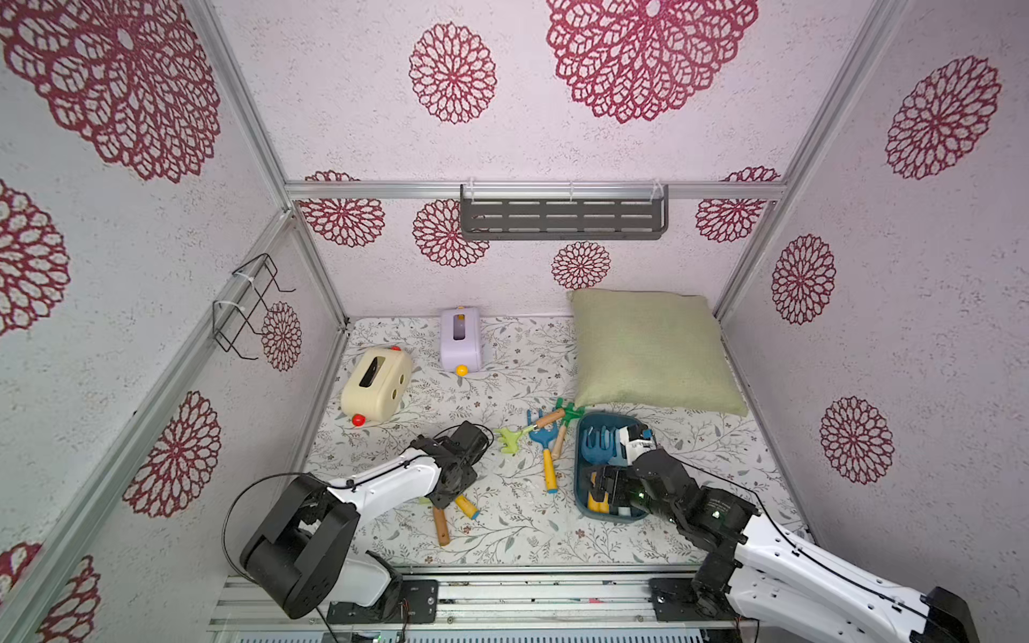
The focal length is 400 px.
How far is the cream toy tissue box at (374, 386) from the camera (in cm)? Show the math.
Edge pixels: (343, 380), (406, 391)
Real span ≈ 15.2 cm
Span in pixels = √((406 - 343)² + (391 - 380)²) = 64 px
Depth = focal length × real span / span in pixels = 400 × 15.2 / 64 = 95.0 cm
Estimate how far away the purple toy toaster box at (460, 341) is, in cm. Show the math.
Edge pixels: (439, 341), (480, 341)
Real span ≈ 11.0 cm
Span in pixels = 480 - 439 = 41 px
Depth = focal length × real span / span in pixels = 400 × 11.0 / 41 = 107.3 cm
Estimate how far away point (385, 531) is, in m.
0.841
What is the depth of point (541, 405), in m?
1.043
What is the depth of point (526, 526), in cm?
84.8
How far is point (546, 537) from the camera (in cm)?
83.6
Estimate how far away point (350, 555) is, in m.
0.573
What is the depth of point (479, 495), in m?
0.892
